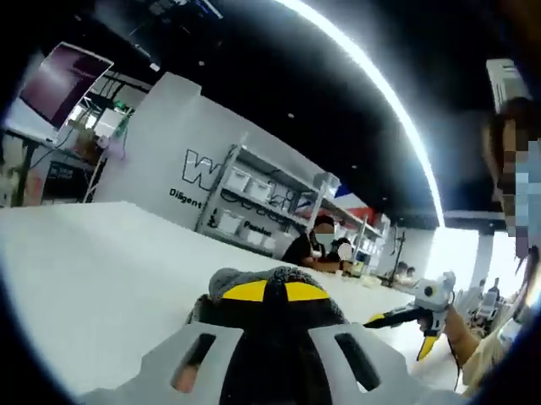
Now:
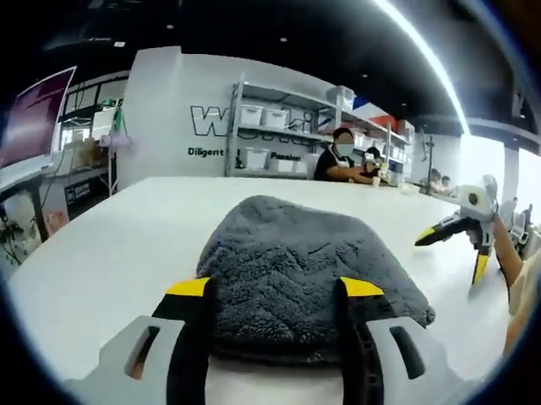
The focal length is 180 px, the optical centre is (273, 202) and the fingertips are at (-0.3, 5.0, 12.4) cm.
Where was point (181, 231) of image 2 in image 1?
[152, 276]
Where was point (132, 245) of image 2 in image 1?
[107, 271]
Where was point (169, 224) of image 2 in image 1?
[142, 264]
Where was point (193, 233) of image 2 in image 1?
[163, 280]
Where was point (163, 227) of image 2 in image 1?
[136, 265]
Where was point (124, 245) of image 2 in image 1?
[100, 267]
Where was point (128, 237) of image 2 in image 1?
[104, 261]
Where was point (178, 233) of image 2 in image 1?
[150, 277]
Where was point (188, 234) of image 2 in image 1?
[159, 279]
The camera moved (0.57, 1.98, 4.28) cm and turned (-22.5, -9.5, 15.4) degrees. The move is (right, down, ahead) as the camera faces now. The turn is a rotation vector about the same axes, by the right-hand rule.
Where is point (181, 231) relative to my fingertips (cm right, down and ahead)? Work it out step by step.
Same point in image 1: (152, 276)
Lens distortion: too large to triangulate
Estimated depth ≈ 27.1 cm
Right of the camera ≈ -15.5 cm
Down from the camera ≈ 4.9 cm
From the fingertips = (right, down, depth) - fingertips = (-15.5, 4.9, 27.1) - (-0.3, 5.0, 12.4) = (-15.2, -0.1, 14.7) cm
Would the fingertips close on that exact spot? no
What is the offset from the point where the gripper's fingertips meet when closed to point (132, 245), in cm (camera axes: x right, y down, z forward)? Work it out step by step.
Same point in image 1: (107, 271)
Lens distortion: too large to triangulate
Estimated depth ≈ 19.8 cm
Right of the camera ≈ -20.8 cm
Down from the camera ≈ 6.3 cm
From the fingertips = (right, down, depth) - fingertips = (-20.8, 6.3, 19.8) - (-0.3, 5.0, 12.4) = (-20.5, 1.3, 7.4) cm
Would the fingertips close on that exact spot? no
